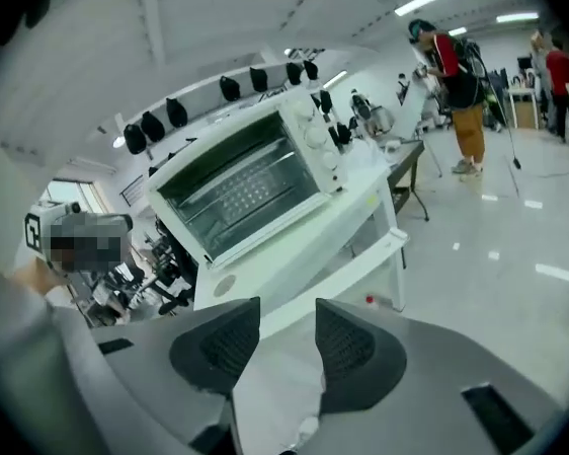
How far away from the viewer does the spot at pixel x=426, y=275 sit?
Answer:
approximately 682 mm
For the toaster oven near x=300, y=151 and the spot at pixel x=350, y=111, whose distance to the camera is larger?
Answer:
the spot at pixel x=350, y=111
Camera distance of the spot at pixel x=306, y=115?
Answer:
approximately 279 mm
Answer this for the image: the spot at pixel x=240, y=168 closer to the camera than the spot at pixel x=192, y=276? (yes/no)
Answer:
yes
